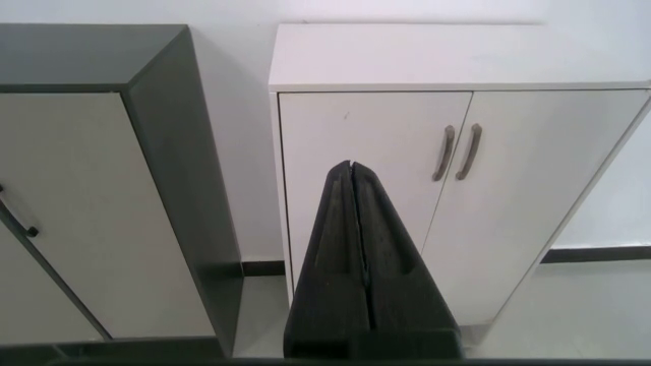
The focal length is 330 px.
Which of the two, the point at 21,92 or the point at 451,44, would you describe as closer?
the point at 21,92

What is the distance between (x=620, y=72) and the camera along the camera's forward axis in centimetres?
40.6

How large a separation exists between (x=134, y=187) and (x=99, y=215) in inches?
3.17

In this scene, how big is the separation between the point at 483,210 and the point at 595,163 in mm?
157

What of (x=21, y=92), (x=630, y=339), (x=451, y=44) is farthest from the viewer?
(x=630, y=339)

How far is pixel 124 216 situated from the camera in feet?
1.512

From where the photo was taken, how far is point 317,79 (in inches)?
14.29

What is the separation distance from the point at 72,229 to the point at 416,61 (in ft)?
1.726

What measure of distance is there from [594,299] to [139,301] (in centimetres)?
109.7

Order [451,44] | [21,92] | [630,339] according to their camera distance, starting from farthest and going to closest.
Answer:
[630,339] > [451,44] > [21,92]

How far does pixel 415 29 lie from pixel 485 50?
0.114 metres

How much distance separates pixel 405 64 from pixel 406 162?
4.72 inches

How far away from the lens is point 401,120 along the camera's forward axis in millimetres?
387

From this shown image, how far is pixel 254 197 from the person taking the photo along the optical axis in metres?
0.776

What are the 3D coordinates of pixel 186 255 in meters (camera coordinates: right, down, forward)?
(-0.222, 0.110, 0.530)

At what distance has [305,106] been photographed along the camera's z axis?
366 millimetres

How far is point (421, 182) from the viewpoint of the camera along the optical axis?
45.0 cm

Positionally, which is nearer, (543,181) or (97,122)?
(97,122)

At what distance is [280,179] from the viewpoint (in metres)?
0.432

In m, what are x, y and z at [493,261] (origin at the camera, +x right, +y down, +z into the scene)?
(0.300, 0.133, 0.588)

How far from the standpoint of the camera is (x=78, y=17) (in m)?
0.510

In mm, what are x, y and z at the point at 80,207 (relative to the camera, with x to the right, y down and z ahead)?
(-331, 28, 445)
